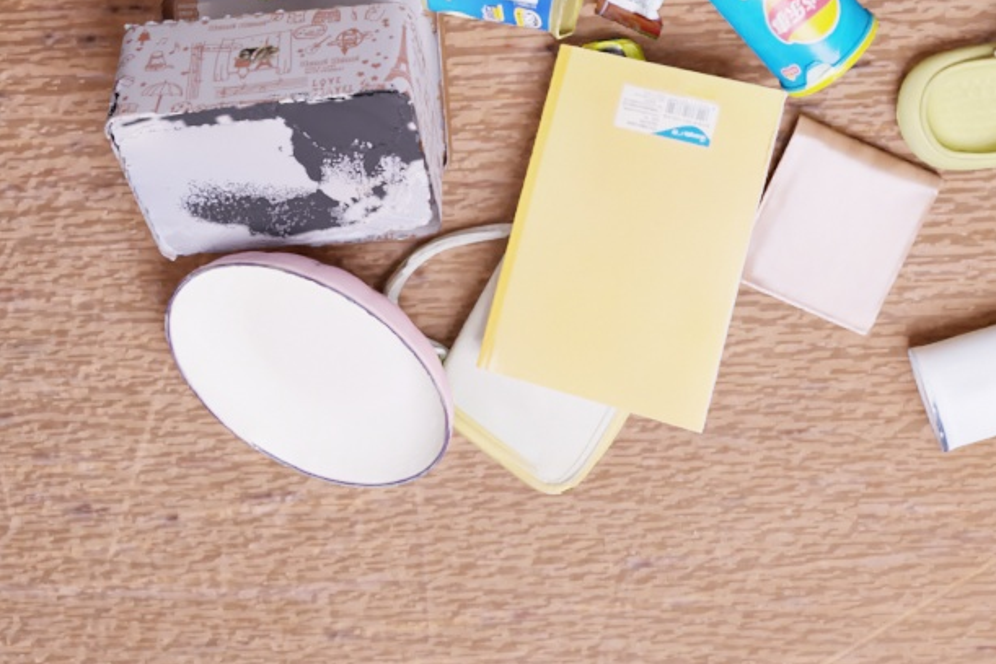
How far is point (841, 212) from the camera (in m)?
0.936
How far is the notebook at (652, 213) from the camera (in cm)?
89.5
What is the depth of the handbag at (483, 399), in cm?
94.8
